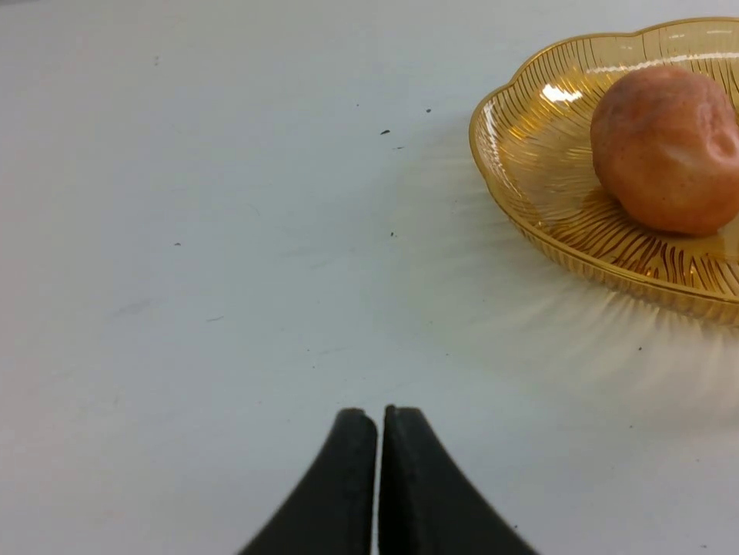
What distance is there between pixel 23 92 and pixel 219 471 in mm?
366

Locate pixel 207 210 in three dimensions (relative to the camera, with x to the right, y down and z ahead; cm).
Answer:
(-8.9, -3.7, 38.2)

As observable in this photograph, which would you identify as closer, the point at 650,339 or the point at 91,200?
the point at 650,339

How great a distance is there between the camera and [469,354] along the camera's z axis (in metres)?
0.293

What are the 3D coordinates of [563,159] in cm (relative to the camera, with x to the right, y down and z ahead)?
(10.4, -6.3, 37.7)

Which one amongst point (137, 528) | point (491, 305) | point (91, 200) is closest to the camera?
point (137, 528)

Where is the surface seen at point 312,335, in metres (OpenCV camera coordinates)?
(-0.025, 0.026, 0.306)

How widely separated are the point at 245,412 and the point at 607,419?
14.1 cm

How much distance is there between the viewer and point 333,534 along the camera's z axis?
77 mm

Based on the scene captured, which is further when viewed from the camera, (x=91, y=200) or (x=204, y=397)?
(x=91, y=200)

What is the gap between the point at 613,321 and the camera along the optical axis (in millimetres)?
303

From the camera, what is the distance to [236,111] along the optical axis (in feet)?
1.509

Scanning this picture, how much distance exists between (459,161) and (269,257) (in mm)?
129

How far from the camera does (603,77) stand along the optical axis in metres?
0.402

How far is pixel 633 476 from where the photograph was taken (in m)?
0.247

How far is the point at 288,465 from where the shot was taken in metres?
0.260

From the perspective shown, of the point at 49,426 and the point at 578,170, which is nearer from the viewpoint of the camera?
the point at 49,426

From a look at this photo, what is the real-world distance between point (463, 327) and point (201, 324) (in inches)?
4.67

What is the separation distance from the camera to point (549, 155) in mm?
378

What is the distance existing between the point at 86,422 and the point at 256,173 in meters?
0.178

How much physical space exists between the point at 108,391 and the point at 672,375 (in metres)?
0.231

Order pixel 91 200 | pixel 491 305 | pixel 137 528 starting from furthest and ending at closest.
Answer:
pixel 91 200 > pixel 491 305 > pixel 137 528

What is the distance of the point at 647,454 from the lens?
0.254 meters
